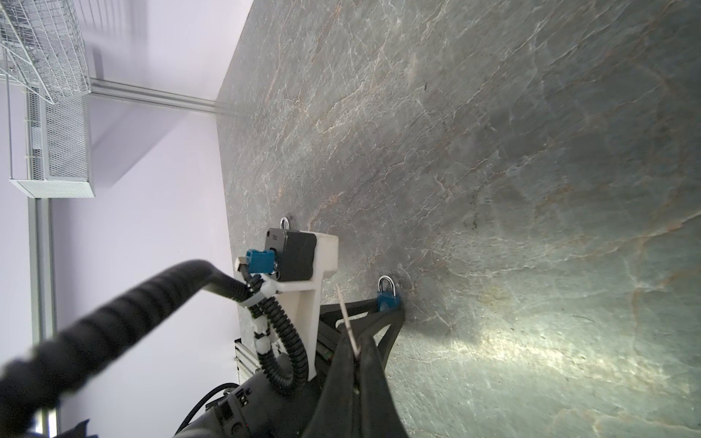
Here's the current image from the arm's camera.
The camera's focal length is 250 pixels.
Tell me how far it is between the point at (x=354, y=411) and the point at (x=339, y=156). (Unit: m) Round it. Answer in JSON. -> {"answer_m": 0.27}
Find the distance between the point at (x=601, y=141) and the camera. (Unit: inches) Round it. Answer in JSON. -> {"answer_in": 5}
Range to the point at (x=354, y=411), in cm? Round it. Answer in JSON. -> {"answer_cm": 6}
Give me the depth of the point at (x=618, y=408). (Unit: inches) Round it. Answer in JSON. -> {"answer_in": 5}
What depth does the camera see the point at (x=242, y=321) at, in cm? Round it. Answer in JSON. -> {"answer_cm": 71}
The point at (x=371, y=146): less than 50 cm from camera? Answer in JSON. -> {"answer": true}
